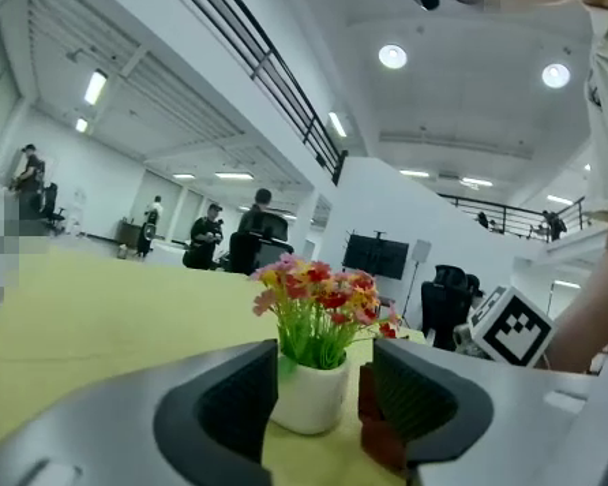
(1) the depth at pixel column 254, row 75? Tell me briefly.
Solution: Approximately 2.27 meters.
(2) how about pixel column 494, row 320, is it farther than 0.06 meters from the camera
Return a boolean.
Solution: true
(3) Pixel column 390, row 287 from pixel column 254, row 75, distance? Tell me briefly.
Solution: 4.08 meters or so.
(4) How far away does pixel column 390, row 287 sit from the point where this was shot? Tell me briefly.
Solution: Approximately 3.65 meters.
(5) Work out how far pixel column 196, row 71 is from the camera's viewpoint. Tell me briefly.
Solution: Roughly 1.59 meters from the viewpoint.
(6) Which is at a greater distance from the camera, pixel column 412, row 210 or pixel column 172, row 94? Answer in a sentence.
Solution: Pixel column 412, row 210 is more distant.
(7) What's the camera depth reading for pixel column 458, row 277? Answer in a sentence.
Solution: It's about 1.30 meters away.
